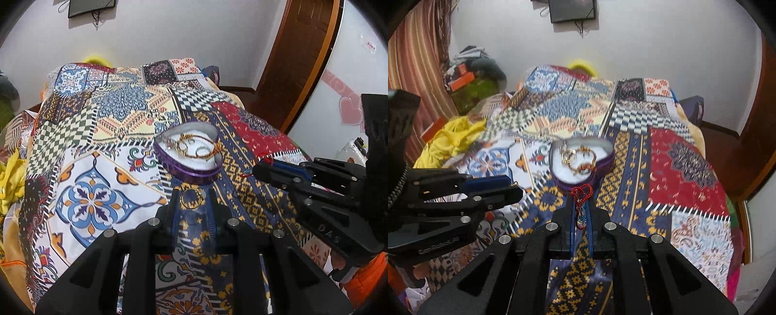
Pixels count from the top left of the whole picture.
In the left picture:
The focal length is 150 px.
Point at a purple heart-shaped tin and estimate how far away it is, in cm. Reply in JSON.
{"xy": [194, 173], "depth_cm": 18.2}
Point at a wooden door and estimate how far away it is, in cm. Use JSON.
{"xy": [303, 61], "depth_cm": 107.5}
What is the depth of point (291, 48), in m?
1.129
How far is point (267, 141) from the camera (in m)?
0.272
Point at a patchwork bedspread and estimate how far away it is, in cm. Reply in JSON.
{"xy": [97, 169], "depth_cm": 17.0}
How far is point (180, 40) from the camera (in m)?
1.068
